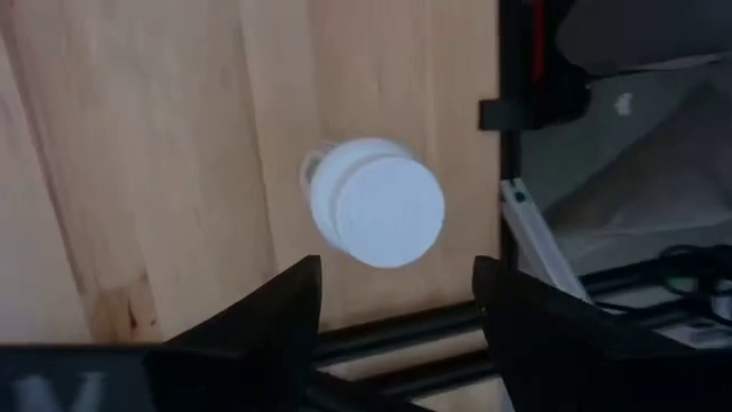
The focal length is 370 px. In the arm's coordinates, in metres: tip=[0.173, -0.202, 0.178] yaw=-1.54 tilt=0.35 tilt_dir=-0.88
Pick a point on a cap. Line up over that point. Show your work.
Cap: pixel (383, 213)
Spot straight below the gripper: (355, 236)
Offset right in the image ≈ 0.012 m
Offset up in the image ≈ 0.010 m
Image right, in the arm's axes = (cos(yaw), sin(yaw)) = (cos(-1.54), sin(-1.54)) = (0.031, -1.000)
Image up, in the arm's axes = (-sin(yaw), cos(yaw)) = (1.000, 0.031)
Move = offset right × image right + offset up × image up = 0.012 × (0.031, -1.000) + 0.010 × (1.000, 0.031) = (0.010, -0.012) m
Goal = tip + move = (0.173, -0.202) + (0.010, -0.012) = (0.183, -0.214) m
Distance to move = √(0.010² + (-0.012)²) = 0.016 m
Lined up to begin with (within 0.02 m)? 0.016 < 0.02, so yes
